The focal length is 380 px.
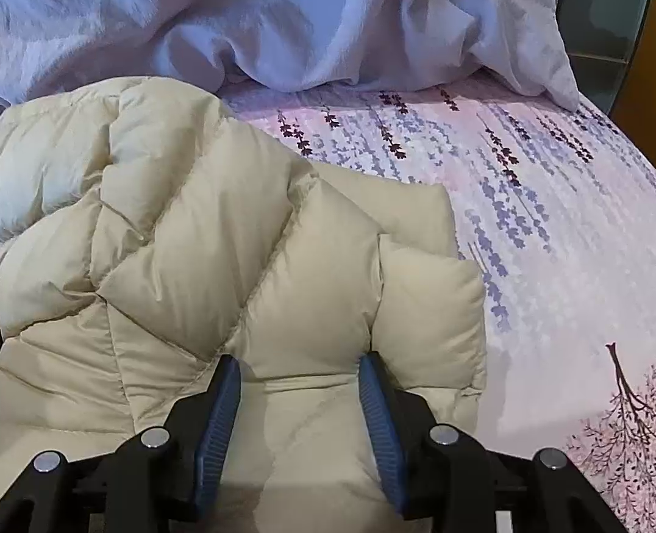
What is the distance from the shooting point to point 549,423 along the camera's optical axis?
0.516 feet

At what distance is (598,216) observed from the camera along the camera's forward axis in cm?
23.6

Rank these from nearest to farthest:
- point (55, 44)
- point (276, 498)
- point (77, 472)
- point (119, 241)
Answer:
point (77, 472), point (276, 498), point (119, 241), point (55, 44)

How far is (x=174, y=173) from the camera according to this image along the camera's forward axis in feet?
0.36

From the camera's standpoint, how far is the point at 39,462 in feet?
0.18

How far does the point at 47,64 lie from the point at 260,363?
11.79 inches

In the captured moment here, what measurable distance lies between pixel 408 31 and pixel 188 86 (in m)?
0.22

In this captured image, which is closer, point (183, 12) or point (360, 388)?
point (360, 388)

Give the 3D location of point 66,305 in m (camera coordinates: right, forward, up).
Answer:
(-0.086, 0.103, -0.013)

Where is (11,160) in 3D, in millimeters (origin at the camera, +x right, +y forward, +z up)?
(-137, 116, 47)

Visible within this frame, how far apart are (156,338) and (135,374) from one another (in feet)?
0.04

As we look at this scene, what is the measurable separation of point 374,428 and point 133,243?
0.294 ft

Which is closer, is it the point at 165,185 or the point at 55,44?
the point at 165,185

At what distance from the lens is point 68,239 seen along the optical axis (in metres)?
0.10

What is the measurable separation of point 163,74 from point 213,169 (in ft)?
0.80

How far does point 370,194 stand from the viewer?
135 millimetres

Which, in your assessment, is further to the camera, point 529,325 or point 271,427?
point 529,325

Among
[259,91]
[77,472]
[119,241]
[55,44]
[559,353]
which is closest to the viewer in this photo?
[77,472]

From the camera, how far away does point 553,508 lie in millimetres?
52

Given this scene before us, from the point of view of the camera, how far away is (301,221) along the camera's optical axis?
0.386 feet

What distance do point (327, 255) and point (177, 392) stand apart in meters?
0.06

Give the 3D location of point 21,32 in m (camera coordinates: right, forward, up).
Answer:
(-0.258, 0.192, 0.205)

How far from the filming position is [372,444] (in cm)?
9.5
